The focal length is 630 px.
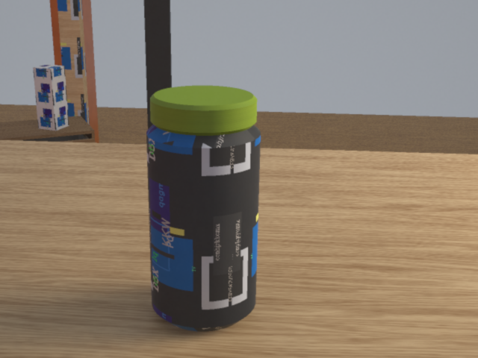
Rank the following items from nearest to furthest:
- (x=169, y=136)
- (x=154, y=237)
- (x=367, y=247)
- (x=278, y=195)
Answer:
(x=169, y=136) < (x=154, y=237) < (x=367, y=247) < (x=278, y=195)

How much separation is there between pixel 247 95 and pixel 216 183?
5.1 centimetres

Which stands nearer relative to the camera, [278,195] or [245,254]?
[245,254]

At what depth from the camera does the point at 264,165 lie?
0.629 m

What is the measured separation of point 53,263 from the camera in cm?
42.0

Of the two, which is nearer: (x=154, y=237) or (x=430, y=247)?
(x=154, y=237)

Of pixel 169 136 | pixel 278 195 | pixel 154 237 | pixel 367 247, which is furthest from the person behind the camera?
pixel 278 195

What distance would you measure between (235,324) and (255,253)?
4.3 centimetres

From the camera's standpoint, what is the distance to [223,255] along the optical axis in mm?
327

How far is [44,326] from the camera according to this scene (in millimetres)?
348

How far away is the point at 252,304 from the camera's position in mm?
354

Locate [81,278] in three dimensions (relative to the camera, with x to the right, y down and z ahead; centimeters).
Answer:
(-10.0, 6.3, 40.1)

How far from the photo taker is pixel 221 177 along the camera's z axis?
0.312 metres

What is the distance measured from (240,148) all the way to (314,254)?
0.153 m

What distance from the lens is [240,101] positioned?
0.314 meters

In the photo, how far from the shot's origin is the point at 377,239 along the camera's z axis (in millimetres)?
465

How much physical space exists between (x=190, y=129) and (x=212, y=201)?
3.8 centimetres

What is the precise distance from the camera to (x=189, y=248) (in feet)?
1.062

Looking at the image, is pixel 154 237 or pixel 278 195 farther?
pixel 278 195

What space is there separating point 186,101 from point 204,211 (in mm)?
56

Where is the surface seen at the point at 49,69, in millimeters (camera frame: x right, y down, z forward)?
(-569, -329, 1894)

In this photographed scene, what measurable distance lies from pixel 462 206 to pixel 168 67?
2.301 metres

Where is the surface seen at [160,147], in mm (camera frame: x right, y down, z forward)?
(-39, -16, 313)
